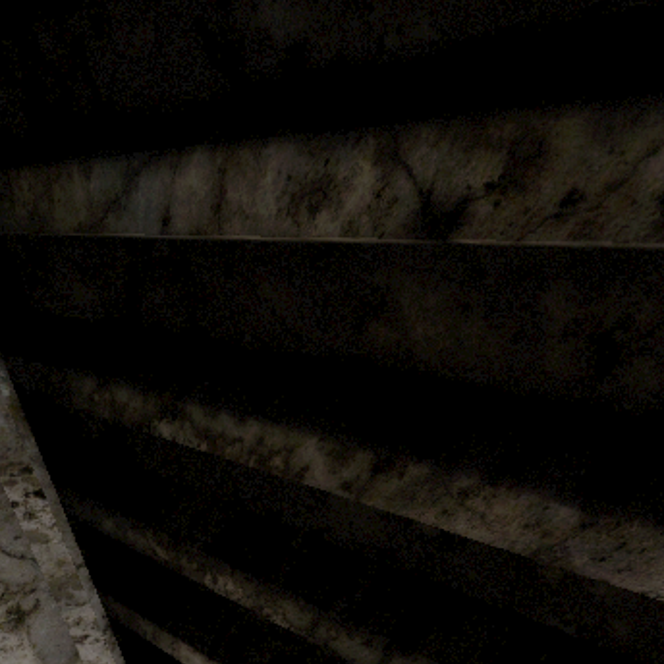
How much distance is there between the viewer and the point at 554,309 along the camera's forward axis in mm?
1035

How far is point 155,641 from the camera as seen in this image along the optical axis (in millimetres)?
2159

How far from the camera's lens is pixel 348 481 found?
1.21 metres

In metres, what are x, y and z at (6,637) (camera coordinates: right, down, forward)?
(-1.04, 0.97, 1.75)

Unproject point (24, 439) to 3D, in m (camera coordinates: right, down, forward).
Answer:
(-0.86, 0.30, 1.63)

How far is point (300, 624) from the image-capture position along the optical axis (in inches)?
59.3

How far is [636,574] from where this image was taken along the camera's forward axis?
91cm

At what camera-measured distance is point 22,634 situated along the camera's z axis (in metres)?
1.77

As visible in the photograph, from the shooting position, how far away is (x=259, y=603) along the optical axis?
1589mm

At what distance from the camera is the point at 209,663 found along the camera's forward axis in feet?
6.36

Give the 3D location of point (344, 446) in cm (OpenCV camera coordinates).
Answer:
(2, 23, 118)

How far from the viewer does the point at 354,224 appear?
100cm

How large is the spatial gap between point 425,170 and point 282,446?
0.64m
